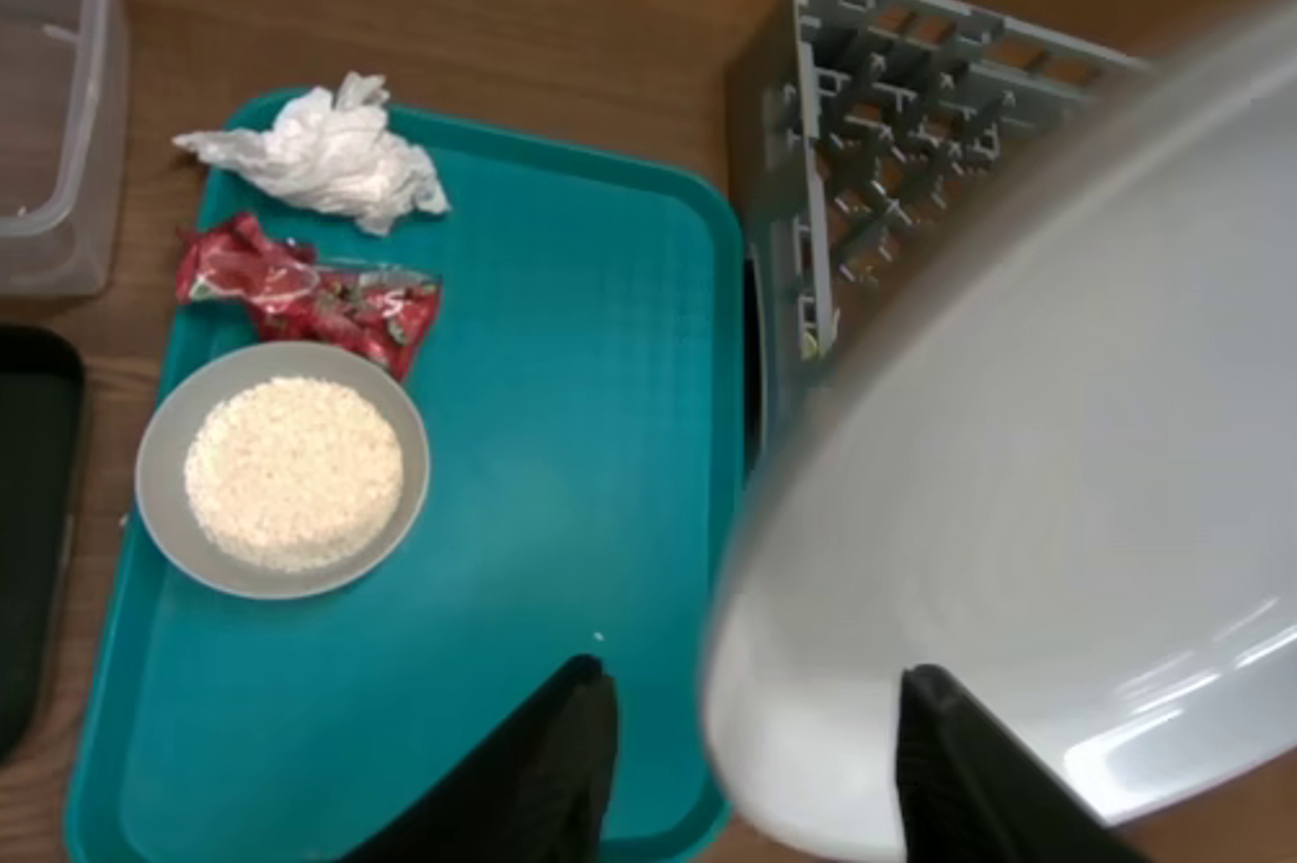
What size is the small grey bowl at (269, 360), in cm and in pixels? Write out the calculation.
Physical span ~ 12.2 cm
Edge pixels: (281, 342), (281, 598)
Span in pixels = 598 - 342 = 256 px
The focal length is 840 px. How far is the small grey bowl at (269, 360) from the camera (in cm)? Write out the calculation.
Distance from the camera = focal length * physical span / span in pixels = 840 * 12.2 / 256 = 40.0 cm
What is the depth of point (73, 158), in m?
0.341
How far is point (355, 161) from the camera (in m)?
0.445
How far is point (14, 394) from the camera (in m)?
0.386
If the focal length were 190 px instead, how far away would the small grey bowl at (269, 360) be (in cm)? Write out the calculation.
Distance from the camera = focal length * physical span / span in pixels = 190 * 12.2 / 256 = 9.1 cm
